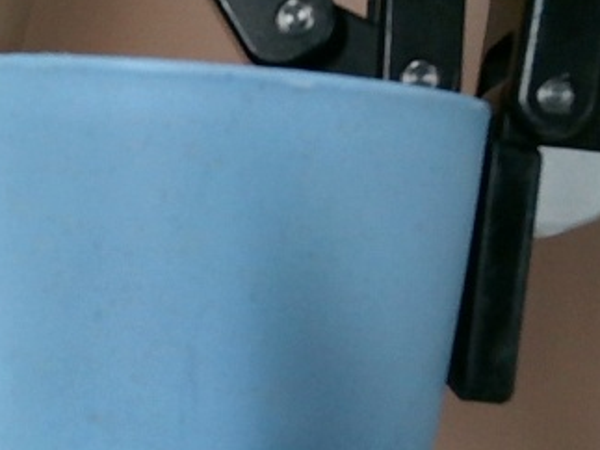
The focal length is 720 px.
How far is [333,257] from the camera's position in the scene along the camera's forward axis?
0.077 m

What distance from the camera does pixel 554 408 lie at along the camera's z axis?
1.555 feet

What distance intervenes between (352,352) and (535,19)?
2.10 inches

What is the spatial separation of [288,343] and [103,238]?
0.074ft

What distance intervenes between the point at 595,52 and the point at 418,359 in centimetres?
4.9

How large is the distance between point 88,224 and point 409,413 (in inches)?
1.82

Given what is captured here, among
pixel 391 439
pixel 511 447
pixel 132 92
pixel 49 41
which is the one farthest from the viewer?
pixel 49 41

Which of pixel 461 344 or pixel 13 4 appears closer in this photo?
pixel 461 344

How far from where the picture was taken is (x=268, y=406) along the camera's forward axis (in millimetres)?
78

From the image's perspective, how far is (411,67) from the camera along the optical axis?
99 millimetres

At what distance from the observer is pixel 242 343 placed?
7.6 cm

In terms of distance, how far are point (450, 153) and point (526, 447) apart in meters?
0.435

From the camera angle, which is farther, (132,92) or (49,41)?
(49,41)

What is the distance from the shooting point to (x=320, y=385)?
0.080 m

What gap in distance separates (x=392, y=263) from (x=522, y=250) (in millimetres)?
32

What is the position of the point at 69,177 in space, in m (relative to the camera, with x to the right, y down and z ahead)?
(-0.023, -0.005, 0.071)

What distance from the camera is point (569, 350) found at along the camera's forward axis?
48.2cm

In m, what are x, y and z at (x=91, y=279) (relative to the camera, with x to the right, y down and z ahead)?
(-0.021, 0.006, 0.073)

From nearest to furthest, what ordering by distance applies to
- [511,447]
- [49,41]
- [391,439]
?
[391,439] < [511,447] < [49,41]

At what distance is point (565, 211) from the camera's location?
10.7 cm

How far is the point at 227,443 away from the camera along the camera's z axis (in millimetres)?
78

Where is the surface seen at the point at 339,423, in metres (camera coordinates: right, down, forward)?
(0.004, 0.023, 0.083)

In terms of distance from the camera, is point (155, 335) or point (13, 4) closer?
point (155, 335)
